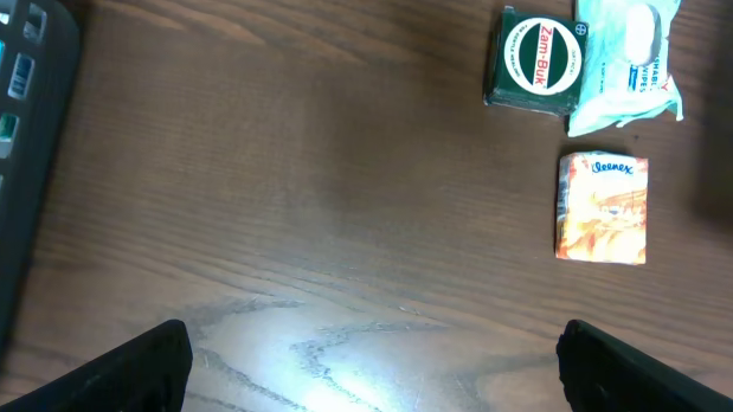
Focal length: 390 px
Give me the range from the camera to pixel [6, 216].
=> 242 millimeters.
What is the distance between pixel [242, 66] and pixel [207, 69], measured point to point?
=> 26 millimeters.
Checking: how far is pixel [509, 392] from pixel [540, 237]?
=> 114 millimeters.
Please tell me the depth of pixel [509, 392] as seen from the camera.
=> 272 millimeters.
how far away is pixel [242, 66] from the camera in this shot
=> 288 millimeters.
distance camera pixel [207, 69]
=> 288 millimeters.
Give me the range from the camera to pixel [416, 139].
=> 285 millimeters.
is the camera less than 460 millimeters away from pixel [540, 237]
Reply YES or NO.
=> YES.
